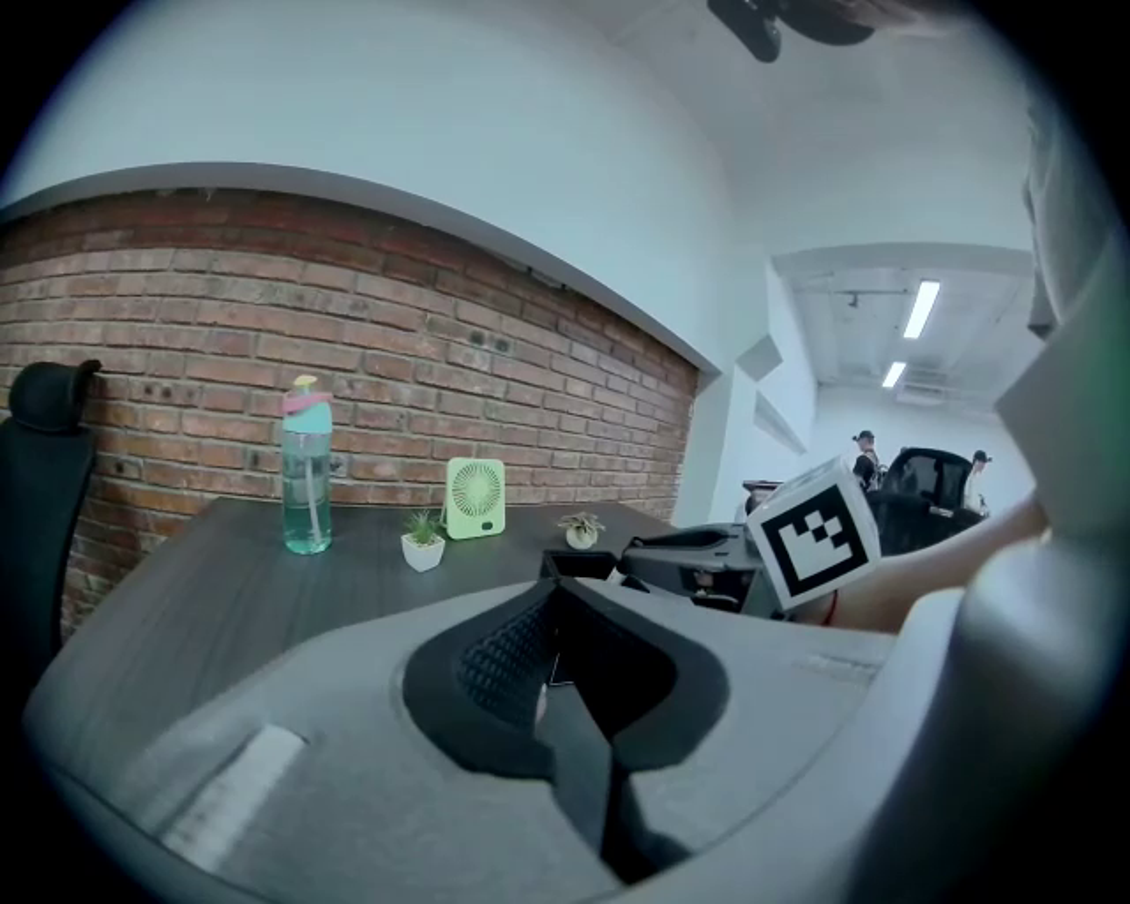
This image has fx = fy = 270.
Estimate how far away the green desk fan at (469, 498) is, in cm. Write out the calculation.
Physical size ≈ 12.6 cm
Endpoints: (445, 498), (504, 498)
Apparent size = 504 − 445 = 59 px
Depth = focal length × physical size / apparent size = 270 × 12.6 / 59 = 57.7 cm
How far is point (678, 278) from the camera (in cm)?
88.4
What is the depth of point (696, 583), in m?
0.175
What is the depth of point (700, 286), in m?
0.982
